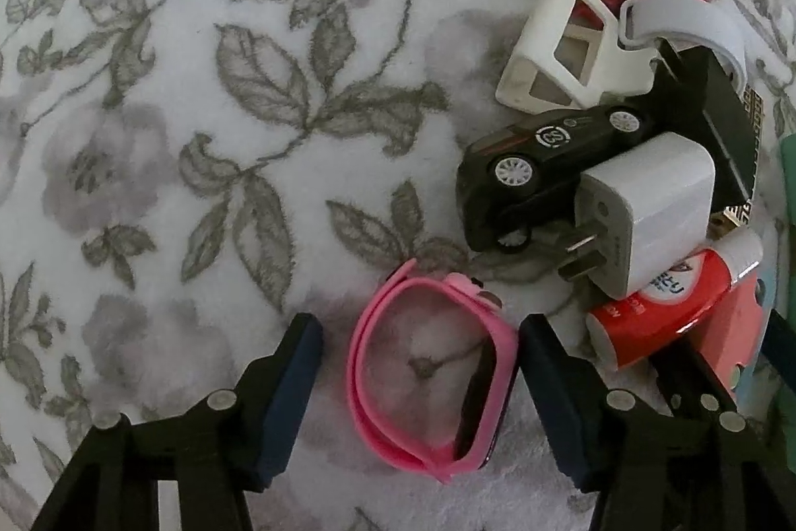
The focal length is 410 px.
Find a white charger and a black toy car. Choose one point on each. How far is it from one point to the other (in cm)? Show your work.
White charger: pixel (643, 207), depth ≈ 9.8 cm
Black toy car: pixel (519, 177), depth ≈ 10.4 cm
Difference across the image ≈ 3.6 cm
Depth difference = 10.4 − 9.8 = 0.6 cm
Straight-line distance = √(difference across the image² + depth difference²) = √(3.6² + 0.6²) = 3.6 cm
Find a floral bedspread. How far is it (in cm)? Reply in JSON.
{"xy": [193, 84], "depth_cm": 13.1}
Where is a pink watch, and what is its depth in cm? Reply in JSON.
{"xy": [402, 451], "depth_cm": 11.2}
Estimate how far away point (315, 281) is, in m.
0.124
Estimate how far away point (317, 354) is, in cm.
11.3
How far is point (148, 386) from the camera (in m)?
0.111
